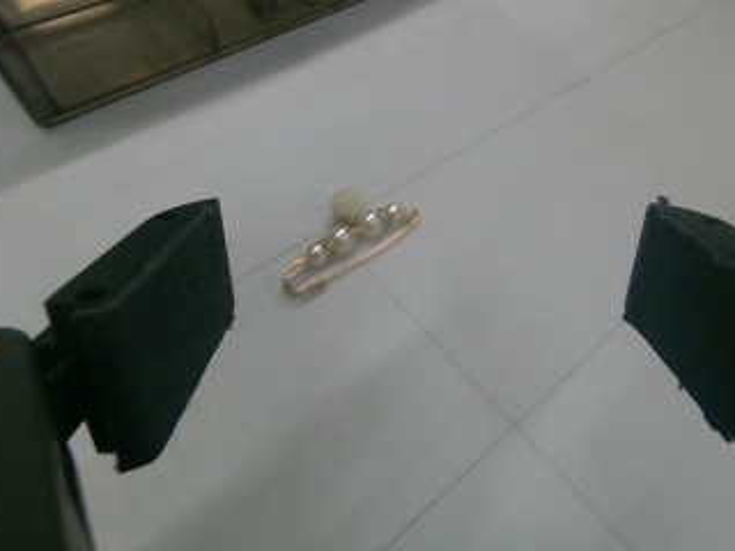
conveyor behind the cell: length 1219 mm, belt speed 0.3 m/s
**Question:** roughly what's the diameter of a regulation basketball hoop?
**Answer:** about 46 cm (18 in)

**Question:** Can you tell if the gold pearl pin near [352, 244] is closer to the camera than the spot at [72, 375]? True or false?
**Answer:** false

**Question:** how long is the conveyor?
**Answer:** 1219 mm

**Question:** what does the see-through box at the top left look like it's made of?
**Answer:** tinted clear plastic

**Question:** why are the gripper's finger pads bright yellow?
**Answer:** They aren't yellow, the finger pads are a very dark, nearly black colour.

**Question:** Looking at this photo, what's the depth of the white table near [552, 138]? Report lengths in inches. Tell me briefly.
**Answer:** Around 8.6 inches.

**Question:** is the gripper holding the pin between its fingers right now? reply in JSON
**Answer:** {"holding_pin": false}

